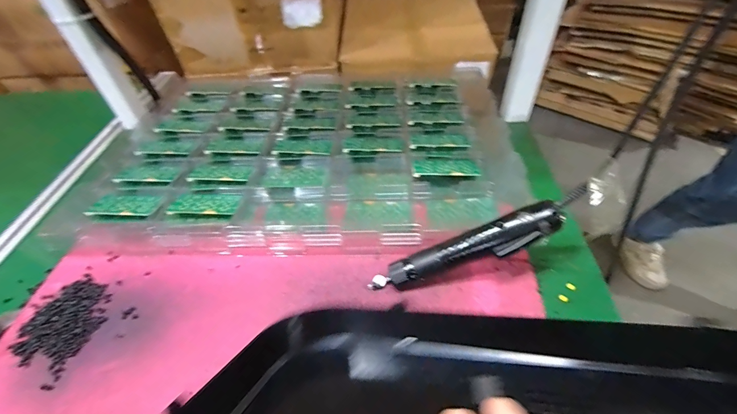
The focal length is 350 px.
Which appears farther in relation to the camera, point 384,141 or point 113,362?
point 384,141

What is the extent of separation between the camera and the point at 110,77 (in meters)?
0.679

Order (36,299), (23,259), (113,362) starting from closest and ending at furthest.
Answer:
(113,362) → (36,299) → (23,259)

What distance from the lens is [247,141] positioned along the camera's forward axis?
0.603 metres

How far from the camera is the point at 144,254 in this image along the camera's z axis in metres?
0.474

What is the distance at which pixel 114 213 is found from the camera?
482 mm

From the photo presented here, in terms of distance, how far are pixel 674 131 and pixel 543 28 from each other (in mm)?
1661

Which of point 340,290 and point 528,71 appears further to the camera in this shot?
point 528,71

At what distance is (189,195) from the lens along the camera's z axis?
50.3 centimetres

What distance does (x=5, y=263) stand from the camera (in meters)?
0.487

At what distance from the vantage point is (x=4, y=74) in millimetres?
1174

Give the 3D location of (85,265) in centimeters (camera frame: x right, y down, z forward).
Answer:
(-38.0, 7.8, 46.4)

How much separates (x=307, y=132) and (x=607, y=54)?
5.456 feet

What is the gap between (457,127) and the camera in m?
0.595

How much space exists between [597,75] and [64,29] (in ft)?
6.448

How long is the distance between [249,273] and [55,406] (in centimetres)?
22.0

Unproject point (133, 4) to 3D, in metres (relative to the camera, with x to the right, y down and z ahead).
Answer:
(-0.779, -0.673, 1.148)

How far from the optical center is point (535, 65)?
57.8 cm

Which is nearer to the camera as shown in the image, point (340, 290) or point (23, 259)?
point (340, 290)

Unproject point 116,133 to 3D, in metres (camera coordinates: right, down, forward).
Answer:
(-0.517, -0.150, 0.710)

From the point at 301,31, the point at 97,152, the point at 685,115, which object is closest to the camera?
the point at 97,152

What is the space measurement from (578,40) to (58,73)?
216.3 centimetres

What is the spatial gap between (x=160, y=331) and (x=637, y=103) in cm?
200.5
